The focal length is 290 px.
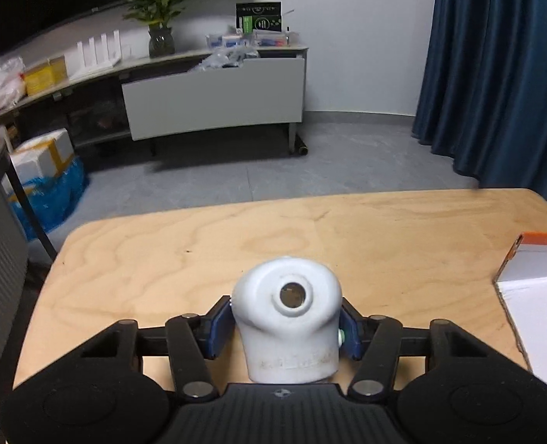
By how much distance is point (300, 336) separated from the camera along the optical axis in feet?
0.321

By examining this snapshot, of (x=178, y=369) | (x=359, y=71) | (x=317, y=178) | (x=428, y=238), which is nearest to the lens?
(x=178, y=369)

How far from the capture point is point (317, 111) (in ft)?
4.832

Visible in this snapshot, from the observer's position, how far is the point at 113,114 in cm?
103.8

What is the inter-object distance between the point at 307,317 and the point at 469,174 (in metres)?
1.364

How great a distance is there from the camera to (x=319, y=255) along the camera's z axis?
0.639 ft

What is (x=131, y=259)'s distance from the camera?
0.631 feet

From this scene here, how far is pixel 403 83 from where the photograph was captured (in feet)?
4.523

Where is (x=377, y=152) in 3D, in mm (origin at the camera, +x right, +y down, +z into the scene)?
(480, -331, 1235)

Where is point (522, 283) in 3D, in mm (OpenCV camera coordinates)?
(199, 47, 159)

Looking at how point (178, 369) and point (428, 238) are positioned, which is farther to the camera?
point (428, 238)

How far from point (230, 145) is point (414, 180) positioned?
2.713 ft

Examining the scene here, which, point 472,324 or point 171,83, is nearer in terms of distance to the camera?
point 472,324

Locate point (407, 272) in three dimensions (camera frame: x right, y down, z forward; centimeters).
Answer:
(9.3, 3.5, 18.0)

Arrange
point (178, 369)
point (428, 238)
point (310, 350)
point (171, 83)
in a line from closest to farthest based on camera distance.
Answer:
point (178, 369), point (310, 350), point (428, 238), point (171, 83)

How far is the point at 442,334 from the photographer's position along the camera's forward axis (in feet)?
0.239

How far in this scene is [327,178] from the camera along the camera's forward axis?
1041 millimetres

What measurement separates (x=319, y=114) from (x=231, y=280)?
4.843ft

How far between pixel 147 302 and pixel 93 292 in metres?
0.047

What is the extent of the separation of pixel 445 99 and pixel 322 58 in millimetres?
652

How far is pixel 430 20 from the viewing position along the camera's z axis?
1113mm

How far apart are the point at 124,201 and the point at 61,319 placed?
92.8cm

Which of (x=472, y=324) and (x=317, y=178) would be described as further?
(x=317, y=178)
